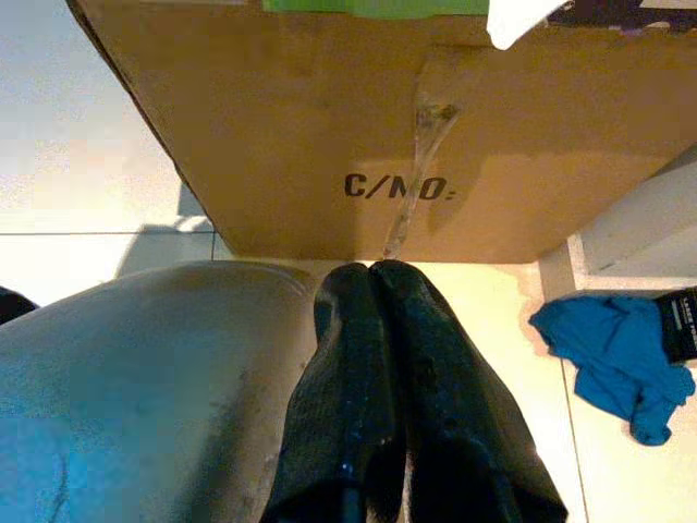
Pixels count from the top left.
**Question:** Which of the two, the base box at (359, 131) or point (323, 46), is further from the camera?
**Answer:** the base box at (359, 131)

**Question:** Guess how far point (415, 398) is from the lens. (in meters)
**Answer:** 0.061 m

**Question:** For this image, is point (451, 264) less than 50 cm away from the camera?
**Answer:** no

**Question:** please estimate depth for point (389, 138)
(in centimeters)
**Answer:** 41.7 cm

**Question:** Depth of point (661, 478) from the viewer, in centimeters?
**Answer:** 65.0 cm

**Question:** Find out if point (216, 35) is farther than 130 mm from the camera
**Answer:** yes

